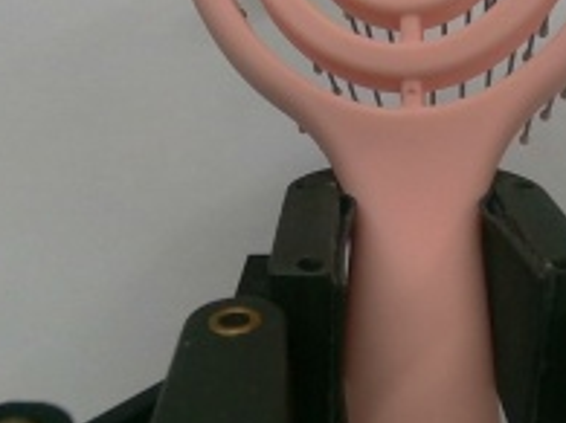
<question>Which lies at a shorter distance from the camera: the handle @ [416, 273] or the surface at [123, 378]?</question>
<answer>the handle @ [416, 273]</answer>
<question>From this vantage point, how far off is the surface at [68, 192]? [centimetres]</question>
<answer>22.2 cm</answer>
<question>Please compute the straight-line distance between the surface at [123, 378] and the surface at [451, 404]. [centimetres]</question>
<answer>12.7 cm</answer>
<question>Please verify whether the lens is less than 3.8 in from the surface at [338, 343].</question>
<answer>yes</answer>
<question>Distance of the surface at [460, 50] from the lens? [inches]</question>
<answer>3.1 in</answer>
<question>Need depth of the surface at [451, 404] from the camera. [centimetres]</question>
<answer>7.5 cm</answer>
